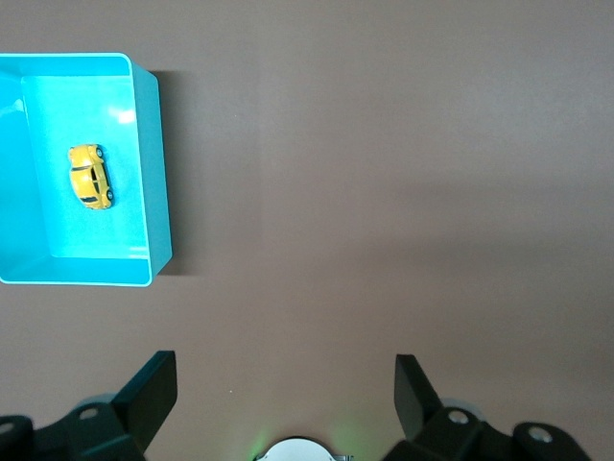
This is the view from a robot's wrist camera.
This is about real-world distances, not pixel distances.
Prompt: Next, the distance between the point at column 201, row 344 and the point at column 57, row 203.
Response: 351 millimetres

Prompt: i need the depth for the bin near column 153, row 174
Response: 560 millimetres

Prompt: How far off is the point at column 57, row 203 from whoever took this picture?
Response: 633 millimetres

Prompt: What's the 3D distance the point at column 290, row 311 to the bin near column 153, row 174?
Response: 320 millimetres

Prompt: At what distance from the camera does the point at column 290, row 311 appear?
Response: 660 millimetres

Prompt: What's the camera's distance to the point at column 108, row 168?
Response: 616 millimetres

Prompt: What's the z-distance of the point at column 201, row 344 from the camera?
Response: 683 millimetres

